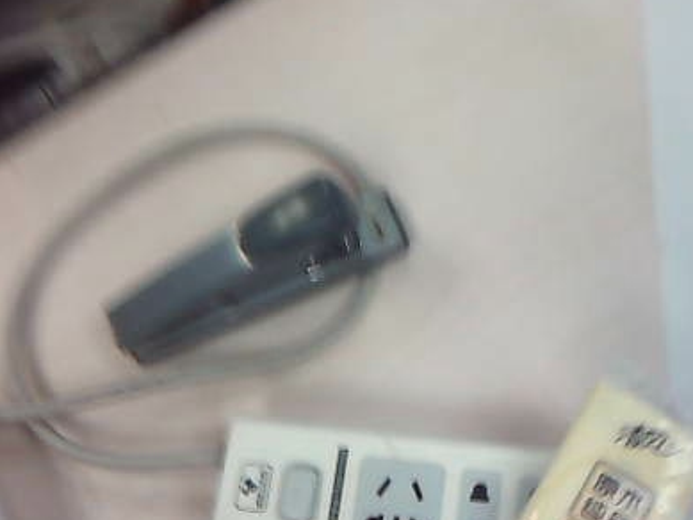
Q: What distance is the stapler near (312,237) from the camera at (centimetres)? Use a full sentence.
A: The distance from the camera to the stapler near (312,237) is 32.9 centimetres.
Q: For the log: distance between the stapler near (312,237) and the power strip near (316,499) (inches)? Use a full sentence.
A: The stapler near (312,237) and the power strip near (316,499) sit about 4.1 inches from each other.
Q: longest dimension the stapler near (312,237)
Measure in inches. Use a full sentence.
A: The length of the stapler near (312,237) is about 5.2 inches.
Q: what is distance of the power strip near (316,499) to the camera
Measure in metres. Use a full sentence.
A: The power strip near (316,499) is at a depth of 0.323 metres.
